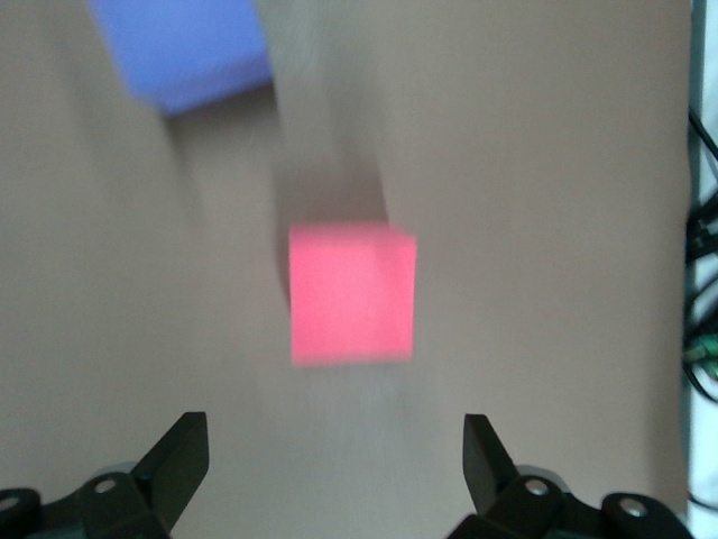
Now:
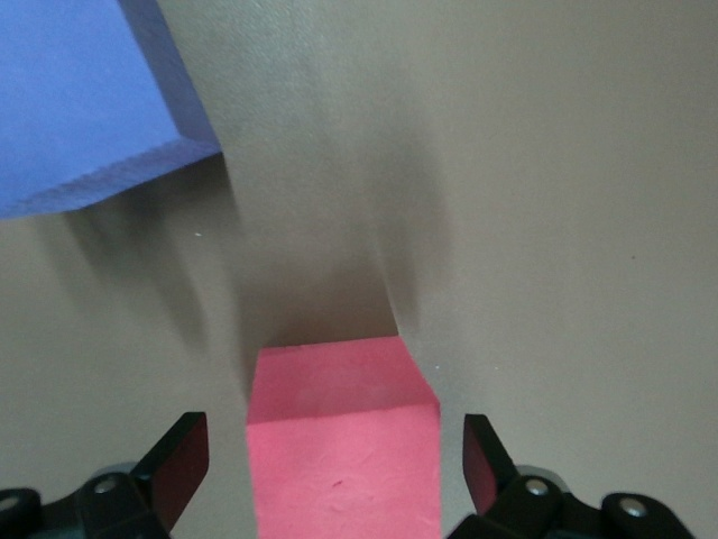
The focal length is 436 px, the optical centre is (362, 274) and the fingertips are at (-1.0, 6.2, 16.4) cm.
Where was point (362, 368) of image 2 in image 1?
[365, 227]
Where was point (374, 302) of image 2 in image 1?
[372, 197]
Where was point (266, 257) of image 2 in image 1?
[298, 158]
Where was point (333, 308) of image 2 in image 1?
[344, 198]
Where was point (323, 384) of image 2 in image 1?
[339, 231]
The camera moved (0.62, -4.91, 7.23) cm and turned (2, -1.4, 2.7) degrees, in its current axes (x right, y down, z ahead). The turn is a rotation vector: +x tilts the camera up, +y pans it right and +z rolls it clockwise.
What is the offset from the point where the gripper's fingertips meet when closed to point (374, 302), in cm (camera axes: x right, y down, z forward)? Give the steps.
In image 1: (372, 197)
Lens distortion: small
Without the rotation = (372, 197) rotated by (-2, 1.4, -2.7) degrees = (379, 212)
Shift in y = 212 - 302 = -90 px
Pixels from centre = 212 - 274 = -62 px
Depth = (focal length * move down - pixels from centre * move ahead) / shift = (436 * (-4.91) - (-62) * 7.23) / (-90) = (-2140.76 - (-448.26)) / (-90) = -1692.5 / (-90) = 18.8 cm
Right of the camera = (x - centre x) * depth / focal length = (374 - 362) * 18.8 / 436 = 0.5 cm
Down from the camera = (y - centre y) * depth / focal length = (302 - 274) * 18.8 / 436 = 1.2 cm
From the fingertips = (right, down, depth) - fingertips = (0.5, 1.2, 18.8) - (-1.0, 6.2, 16.4) = (1.5, -5.0, 2.4) cm
Between the fingers? no
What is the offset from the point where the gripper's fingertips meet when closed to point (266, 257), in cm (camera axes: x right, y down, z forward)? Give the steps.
In image 1: (298, 158)
Lens distortion: small
Without the rotation = (298, 158) rotated by (-2, 1.4, -2.7) degrees = (304, 177)
Shift in y = 177 - 257 = -80 px
Pixels from centre = 177 - 274 = -97 px
Depth = (focal length * move down - pixels from centre * move ahead) / shift = (436 * (-4.91) - (-97) * 7.23) / (-80) = (-2140.76 - (-701.31)) / (-80) = -1439.45 / (-80) = 18.0 cm
Right of the camera = (x - centre x) * depth / focal length = (266 - 362) * 18.0 / 436 = -4.0 cm
Down from the camera = (y - centre y) * depth / focal length = (257 - 274) * 18.0 / 436 = -0.7 cm
From the fingertips = (right, down, depth) - fingertips = (-4.0, -0.7, 18.0) - (-1.0, 6.2, 16.4) = (-3.0, -6.9, 1.6) cm
Between the fingers? no
